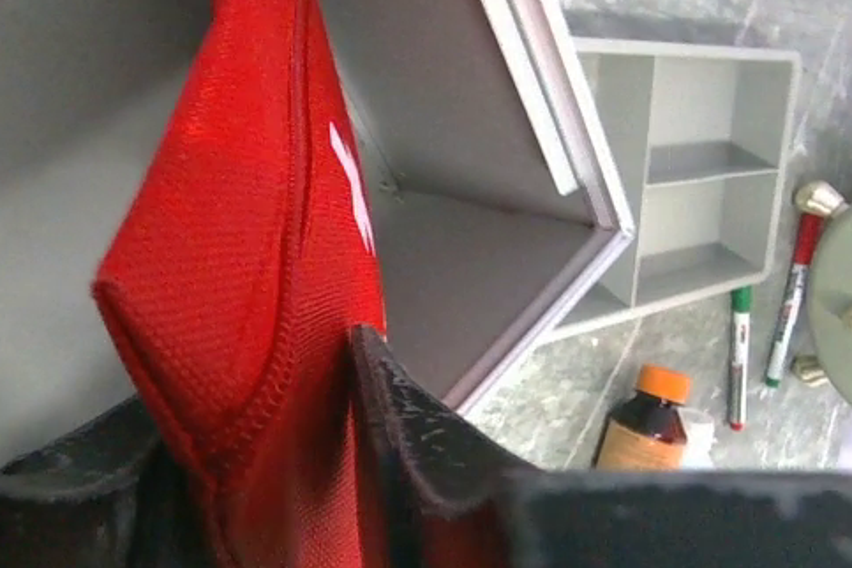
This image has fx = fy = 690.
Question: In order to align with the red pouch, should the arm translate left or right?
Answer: left

